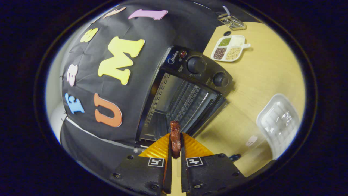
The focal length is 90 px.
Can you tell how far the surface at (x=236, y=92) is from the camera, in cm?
19.3

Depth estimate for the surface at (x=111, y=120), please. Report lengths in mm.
572

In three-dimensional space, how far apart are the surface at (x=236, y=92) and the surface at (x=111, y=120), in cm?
84.5

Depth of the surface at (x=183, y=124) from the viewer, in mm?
284

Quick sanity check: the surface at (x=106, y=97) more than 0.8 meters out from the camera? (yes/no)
No

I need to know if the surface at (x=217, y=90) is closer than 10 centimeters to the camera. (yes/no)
No

